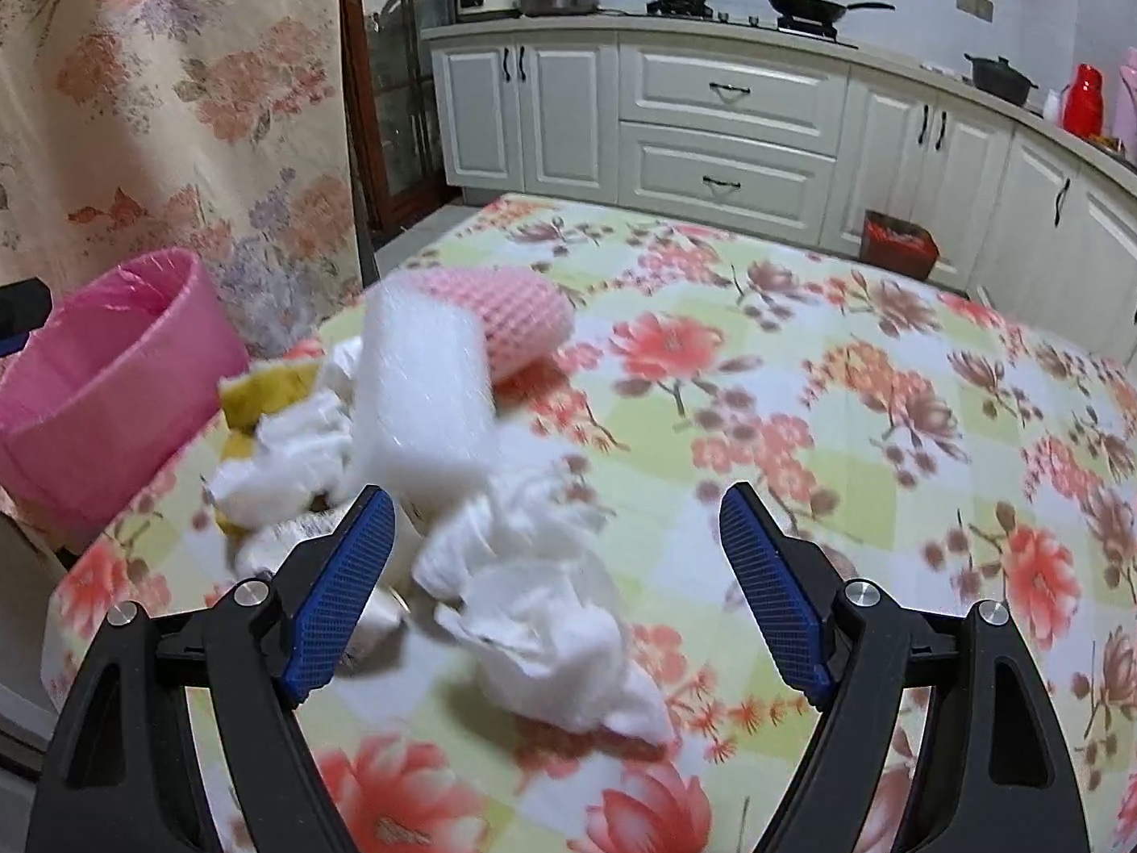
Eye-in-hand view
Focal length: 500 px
What's the white foam block at 422,412's width? Roughly is fine.
=> 2 inches
how far the white tissue at 547,635 from the white foam block at 422,412
Roughly is fine.
=> 4 inches
Who's closer to the camera, the white tissue at 547,635 or the white foam block at 422,412?
A) the white foam block B) the white tissue
=> B) the white tissue
